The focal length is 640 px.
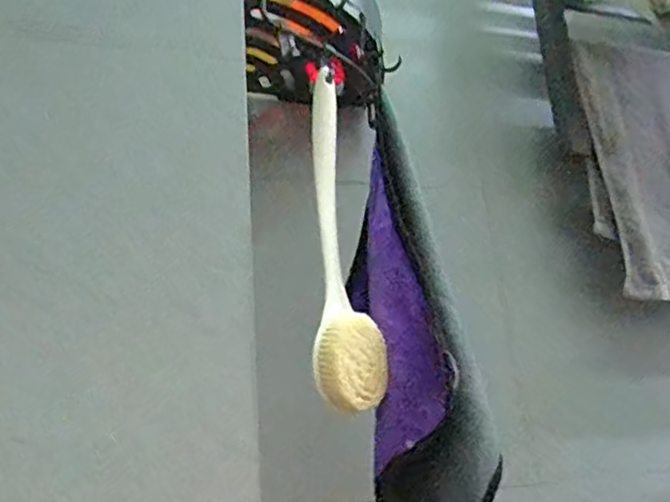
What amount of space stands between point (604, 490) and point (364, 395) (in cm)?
45.0

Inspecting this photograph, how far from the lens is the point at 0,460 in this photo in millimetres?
426

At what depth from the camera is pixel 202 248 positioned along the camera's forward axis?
0.509 metres

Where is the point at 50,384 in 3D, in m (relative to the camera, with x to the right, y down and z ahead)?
(-0.201, 0.094, 0.452)

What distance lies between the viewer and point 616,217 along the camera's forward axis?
2.853 ft

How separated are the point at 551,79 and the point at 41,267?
0.773m

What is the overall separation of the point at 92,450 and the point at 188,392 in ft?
0.247

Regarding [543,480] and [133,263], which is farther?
[543,480]

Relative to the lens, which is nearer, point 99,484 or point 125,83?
point 99,484

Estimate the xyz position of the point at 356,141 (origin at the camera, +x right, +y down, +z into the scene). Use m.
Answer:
(0.029, -0.149, 0.868)

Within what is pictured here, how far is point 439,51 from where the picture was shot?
122.8cm

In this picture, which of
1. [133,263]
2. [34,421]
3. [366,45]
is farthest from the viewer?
[366,45]

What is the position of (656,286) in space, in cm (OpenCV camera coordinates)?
(42.9, 4.7, 84.9)

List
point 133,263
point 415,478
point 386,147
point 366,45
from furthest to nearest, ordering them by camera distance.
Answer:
point 366,45 > point 386,147 > point 415,478 > point 133,263

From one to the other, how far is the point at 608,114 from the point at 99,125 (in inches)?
26.63

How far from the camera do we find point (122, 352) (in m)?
0.472

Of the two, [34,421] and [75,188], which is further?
[75,188]

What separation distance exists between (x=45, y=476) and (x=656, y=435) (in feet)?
2.440

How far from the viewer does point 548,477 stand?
0.807m

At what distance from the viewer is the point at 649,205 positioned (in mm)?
875

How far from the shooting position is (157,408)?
18.45 inches

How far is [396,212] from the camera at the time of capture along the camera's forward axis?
2.041 ft

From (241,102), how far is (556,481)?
0.607 m
